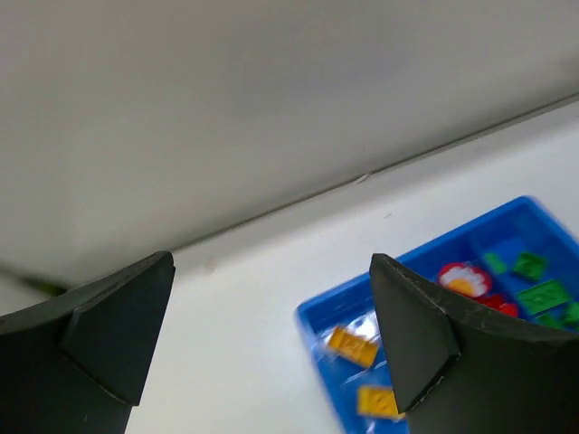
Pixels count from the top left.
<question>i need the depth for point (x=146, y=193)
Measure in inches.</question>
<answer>21 inches</answer>
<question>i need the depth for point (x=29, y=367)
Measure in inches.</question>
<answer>3 inches</answer>
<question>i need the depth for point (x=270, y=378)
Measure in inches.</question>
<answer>20 inches</answer>
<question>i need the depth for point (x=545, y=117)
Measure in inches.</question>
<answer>24 inches</answer>
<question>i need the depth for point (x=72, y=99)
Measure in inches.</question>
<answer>15 inches</answer>
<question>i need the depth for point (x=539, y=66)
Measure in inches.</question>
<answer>21 inches</answer>
